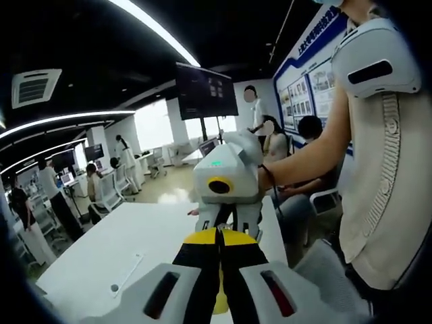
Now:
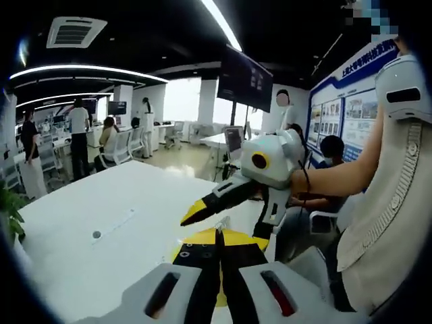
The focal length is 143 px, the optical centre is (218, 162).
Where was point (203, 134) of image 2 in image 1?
[183, 153]
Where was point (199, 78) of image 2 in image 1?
[163, 100]
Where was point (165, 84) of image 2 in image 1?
[133, 115]
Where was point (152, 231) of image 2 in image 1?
hidden
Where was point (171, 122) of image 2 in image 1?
[150, 151]
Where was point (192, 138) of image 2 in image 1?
[173, 160]
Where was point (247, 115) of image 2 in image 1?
[218, 123]
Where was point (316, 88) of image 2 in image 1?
[277, 74]
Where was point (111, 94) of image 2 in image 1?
[85, 139]
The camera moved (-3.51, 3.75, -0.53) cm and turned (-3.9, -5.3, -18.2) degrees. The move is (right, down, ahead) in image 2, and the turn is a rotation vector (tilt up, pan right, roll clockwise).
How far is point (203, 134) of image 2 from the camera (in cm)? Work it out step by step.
In image 1: (183, 153)
Lens distortion: small
With the camera's turn undone = (183, 153) rotated by (3.9, 5.3, 18.2) degrees = (202, 135)
Parallax in x = 202 − 203 = -1 px, too small to triangulate
Depth ≈ 497.0 cm
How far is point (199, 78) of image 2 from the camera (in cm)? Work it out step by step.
In image 1: (163, 100)
Lens distortion: too large to triangulate
Depth ≈ 480.8 cm
